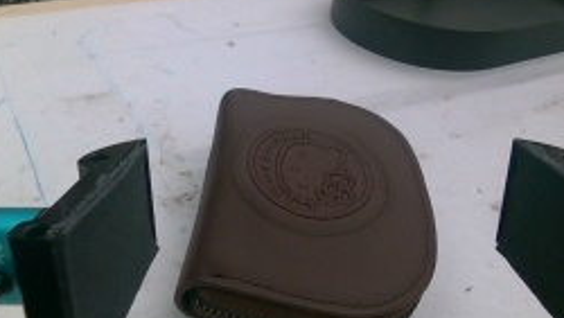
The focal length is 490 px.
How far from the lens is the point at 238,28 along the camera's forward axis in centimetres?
36.6

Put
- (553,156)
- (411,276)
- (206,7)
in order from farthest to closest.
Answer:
1. (206,7)
2. (411,276)
3. (553,156)

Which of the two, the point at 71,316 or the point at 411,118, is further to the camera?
the point at 411,118

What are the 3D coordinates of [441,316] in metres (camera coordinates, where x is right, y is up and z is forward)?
(0.059, -0.059, 0.181)

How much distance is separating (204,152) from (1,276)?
0.173 meters

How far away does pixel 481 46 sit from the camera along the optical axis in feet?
1.097

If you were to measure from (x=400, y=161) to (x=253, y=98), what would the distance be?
0.068 m

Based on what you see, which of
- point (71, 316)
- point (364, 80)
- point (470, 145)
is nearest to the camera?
point (71, 316)

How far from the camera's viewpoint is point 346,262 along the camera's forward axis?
0.159 meters

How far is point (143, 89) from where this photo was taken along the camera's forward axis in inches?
11.32

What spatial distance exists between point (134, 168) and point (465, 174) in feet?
0.656

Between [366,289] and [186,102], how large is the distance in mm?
167

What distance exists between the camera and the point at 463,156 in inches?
10.35

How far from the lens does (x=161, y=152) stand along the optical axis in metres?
0.243

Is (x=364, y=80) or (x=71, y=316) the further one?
(x=364, y=80)

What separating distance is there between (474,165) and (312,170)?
0.378 feet

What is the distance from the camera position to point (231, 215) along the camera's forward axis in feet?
0.544

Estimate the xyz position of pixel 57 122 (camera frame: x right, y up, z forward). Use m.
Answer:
(-0.116, 0.019, 0.253)

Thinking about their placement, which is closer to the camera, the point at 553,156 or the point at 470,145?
the point at 553,156

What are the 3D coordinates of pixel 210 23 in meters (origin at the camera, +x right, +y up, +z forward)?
(-0.053, 0.102, 0.369)

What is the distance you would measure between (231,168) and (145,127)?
9.5 cm

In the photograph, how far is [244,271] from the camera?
152 millimetres

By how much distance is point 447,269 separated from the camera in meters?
0.199
